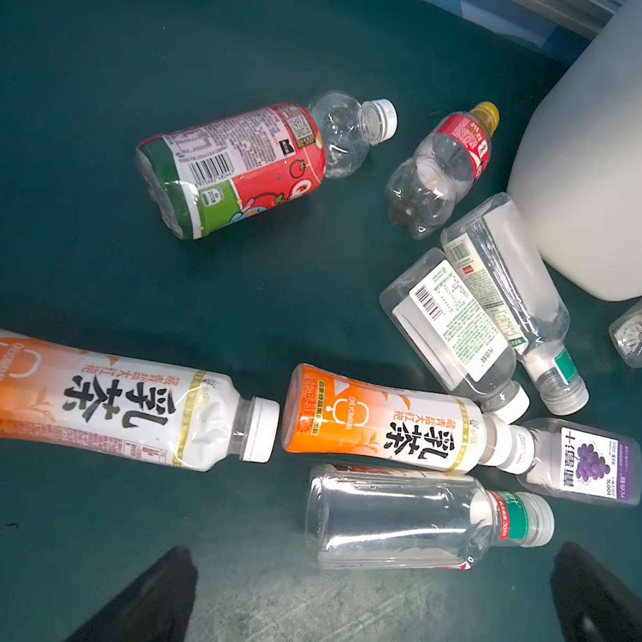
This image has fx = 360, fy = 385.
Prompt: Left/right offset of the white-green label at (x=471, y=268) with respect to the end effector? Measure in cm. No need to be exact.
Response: 9cm to the right.

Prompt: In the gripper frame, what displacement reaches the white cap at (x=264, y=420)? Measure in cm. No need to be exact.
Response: 7cm to the left, 6cm down, 13cm forward.

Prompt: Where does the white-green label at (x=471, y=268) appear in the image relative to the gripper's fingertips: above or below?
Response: Above.

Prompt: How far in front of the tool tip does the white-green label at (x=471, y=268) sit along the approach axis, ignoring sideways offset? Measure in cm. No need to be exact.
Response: 25cm.

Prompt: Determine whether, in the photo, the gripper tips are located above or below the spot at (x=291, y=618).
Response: Above.

